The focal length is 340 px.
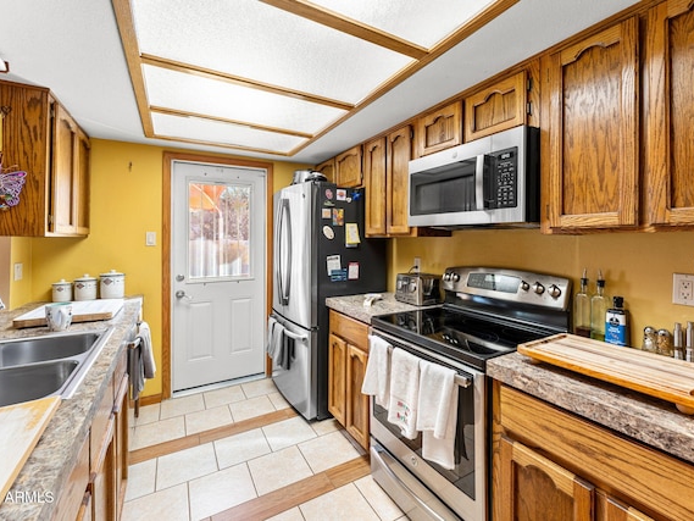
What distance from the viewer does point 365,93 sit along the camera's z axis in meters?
1.79

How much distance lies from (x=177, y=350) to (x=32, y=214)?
157cm

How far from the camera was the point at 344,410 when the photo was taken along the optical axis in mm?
2228

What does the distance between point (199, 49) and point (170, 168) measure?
166 centimetres

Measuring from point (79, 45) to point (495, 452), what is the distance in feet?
7.18

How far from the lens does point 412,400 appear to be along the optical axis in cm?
146

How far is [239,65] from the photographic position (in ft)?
4.99

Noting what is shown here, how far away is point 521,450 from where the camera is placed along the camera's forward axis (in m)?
1.10

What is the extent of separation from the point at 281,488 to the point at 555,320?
164 cm

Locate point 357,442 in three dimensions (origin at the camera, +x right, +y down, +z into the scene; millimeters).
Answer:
(72, 1139, 2145)

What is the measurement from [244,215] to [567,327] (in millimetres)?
2627

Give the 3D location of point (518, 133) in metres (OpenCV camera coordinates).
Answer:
(0.71, -0.52, 1.39)

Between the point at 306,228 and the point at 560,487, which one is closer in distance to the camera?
the point at 560,487

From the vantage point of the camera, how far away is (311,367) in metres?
2.41

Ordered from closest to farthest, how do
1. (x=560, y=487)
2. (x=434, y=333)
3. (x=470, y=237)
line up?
1. (x=560, y=487)
2. (x=434, y=333)
3. (x=470, y=237)

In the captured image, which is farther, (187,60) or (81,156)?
(81,156)

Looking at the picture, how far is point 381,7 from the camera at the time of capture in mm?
1135

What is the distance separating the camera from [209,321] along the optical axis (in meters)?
3.04

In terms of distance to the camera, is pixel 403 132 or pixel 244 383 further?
pixel 244 383

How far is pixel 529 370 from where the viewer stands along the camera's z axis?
1.12m

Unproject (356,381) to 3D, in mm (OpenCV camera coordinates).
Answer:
(63, 741, 2100)

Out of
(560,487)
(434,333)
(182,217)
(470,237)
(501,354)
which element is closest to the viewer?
(560,487)

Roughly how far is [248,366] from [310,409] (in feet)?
3.35
